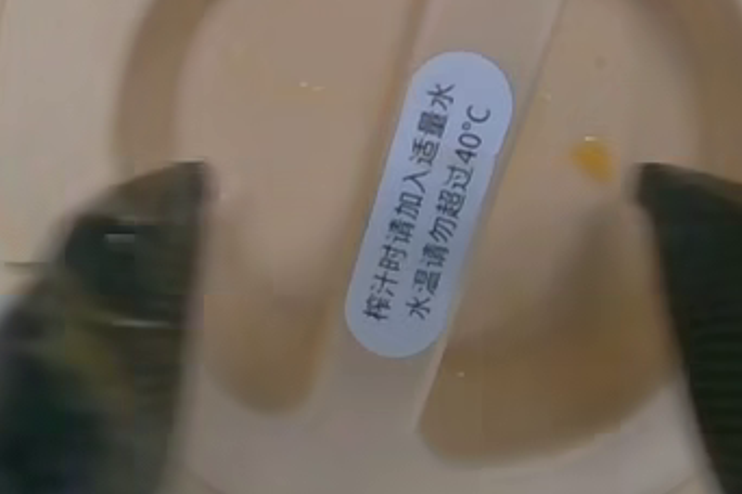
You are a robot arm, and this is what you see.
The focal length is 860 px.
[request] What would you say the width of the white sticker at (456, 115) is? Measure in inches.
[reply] 0.5 in
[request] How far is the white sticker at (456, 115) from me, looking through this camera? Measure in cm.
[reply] 10.0 cm
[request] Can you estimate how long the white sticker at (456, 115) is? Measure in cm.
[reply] 3.8 cm
